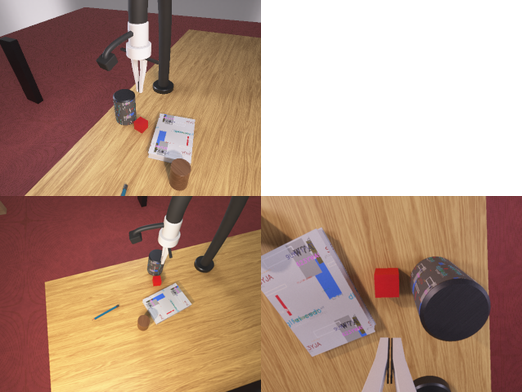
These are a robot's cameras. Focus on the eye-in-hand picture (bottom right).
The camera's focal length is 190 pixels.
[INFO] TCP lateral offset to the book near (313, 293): Left: 11 centimeters.
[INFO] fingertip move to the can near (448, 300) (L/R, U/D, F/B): Right: 6 centimeters; up: 2 centimeters; forward: 4 centimeters.
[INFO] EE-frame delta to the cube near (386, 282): Left: 1 centimeter; up: 1 centimeter; forward: 12 centimeters.
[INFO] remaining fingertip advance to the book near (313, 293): 13 centimeters.
